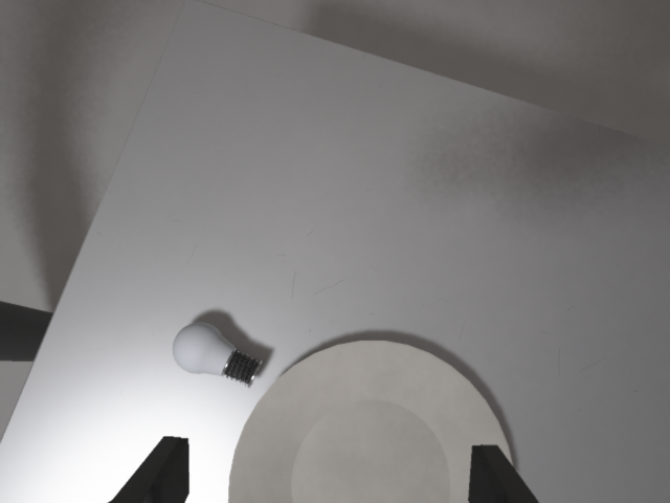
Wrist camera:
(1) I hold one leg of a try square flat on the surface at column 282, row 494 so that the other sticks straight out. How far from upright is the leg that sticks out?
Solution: about 18 deg
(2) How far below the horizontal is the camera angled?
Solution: about 76 deg
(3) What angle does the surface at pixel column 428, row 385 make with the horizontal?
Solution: about 22 deg
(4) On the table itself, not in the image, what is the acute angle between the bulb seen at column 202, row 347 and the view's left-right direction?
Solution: about 24 deg
